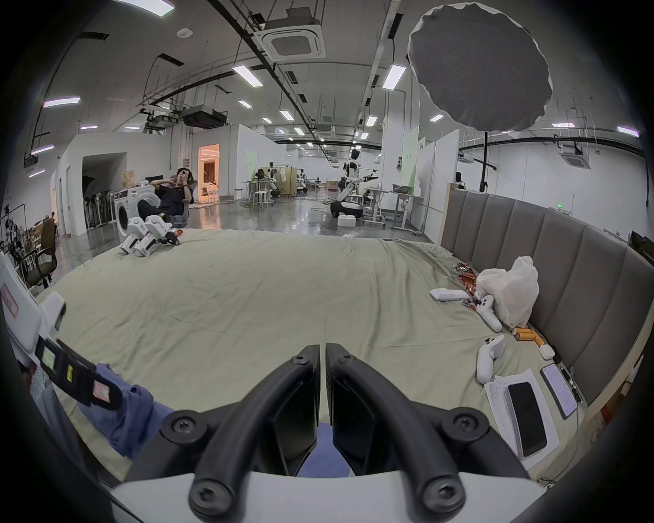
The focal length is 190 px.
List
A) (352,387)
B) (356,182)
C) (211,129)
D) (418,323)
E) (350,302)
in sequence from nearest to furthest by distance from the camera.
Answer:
(352,387), (418,323), (350,302), (356,182), (211,129)

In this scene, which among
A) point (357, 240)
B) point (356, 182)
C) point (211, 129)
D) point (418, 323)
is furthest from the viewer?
point (211, 129)

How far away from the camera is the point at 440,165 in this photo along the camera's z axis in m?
2.460

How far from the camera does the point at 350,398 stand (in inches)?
2.65

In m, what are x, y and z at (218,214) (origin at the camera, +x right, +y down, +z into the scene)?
(-2.710, -1.188, 4.252)

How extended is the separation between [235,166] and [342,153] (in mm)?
3807

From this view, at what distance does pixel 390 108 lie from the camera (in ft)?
14.758

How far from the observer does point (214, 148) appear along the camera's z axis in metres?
5.593

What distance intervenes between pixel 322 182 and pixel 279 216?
120.94 inches

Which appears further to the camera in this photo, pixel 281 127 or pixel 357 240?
pixel 281 127

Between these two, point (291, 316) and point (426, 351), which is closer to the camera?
point (426, 351)

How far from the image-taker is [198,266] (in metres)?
0.601

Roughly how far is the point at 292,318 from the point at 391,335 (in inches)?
8.70

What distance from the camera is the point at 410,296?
52.5cm

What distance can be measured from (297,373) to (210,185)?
7.952 m

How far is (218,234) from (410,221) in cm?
400.7

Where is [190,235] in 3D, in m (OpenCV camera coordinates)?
(-0.799, -0.155, 0.942)

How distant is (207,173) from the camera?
5.927m

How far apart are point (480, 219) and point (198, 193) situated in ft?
26.086

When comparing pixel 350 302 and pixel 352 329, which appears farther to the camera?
pixel 350 302

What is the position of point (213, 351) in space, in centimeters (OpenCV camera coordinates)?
(-21.2, 16.7, 29.6)

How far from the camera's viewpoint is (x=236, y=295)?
47.5 cm

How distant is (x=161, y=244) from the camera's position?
2.604 feet
